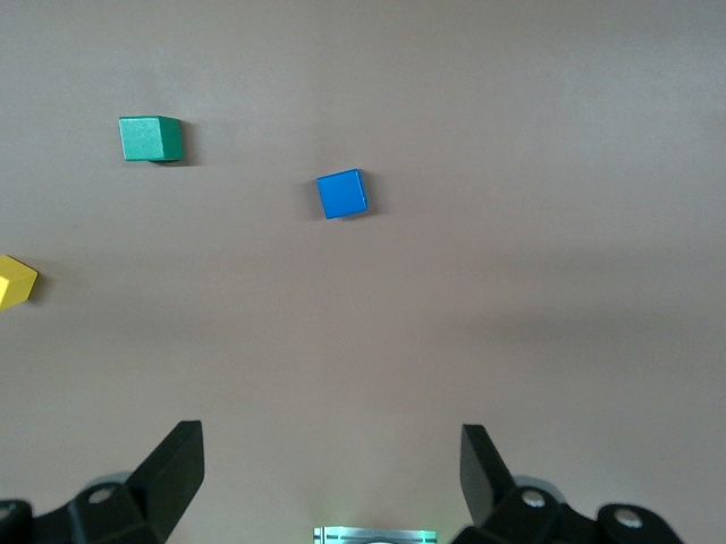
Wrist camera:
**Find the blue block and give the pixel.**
[342, 193]

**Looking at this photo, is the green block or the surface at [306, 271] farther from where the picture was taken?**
The surface at [306, 271]

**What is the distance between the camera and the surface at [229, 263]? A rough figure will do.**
About 588 mm

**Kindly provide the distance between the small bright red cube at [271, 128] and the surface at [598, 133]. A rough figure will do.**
I can't find the small bright red cube in this picture.

